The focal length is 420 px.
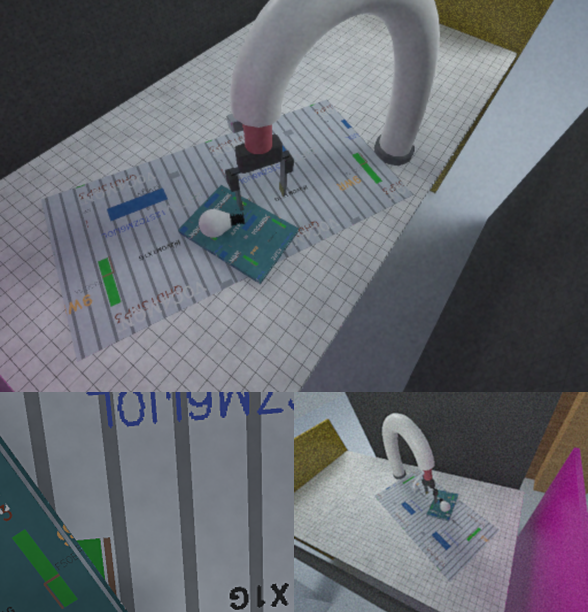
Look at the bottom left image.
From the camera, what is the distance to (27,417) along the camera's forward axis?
0.155 m

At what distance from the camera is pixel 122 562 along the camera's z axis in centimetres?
16.4

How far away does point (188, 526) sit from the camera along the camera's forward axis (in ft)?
0.532

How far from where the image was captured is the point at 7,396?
0.506ft

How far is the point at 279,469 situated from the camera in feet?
0.522

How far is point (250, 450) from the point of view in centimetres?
15.8

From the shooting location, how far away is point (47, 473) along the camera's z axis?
0.520 feet

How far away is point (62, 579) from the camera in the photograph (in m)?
0.152
